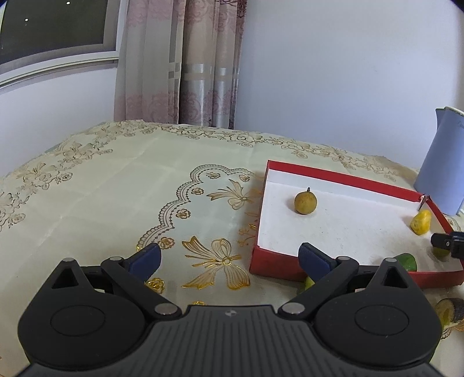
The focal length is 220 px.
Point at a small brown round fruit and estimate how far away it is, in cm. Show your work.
Pixel: (305, 201)
Endpoints: (294, 209), (315, 196)
Apparent size = sqrt((315 - 294)^2 + (209 - 196)^2) = 25 px
True size ≈ 3.1 cm
Distance from the camera = focal length * true size / apparent size = 220 * 3.1 / 25 = 27.3 cm
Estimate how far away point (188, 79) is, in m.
0.781
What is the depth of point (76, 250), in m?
0.183
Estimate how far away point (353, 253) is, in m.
0.213
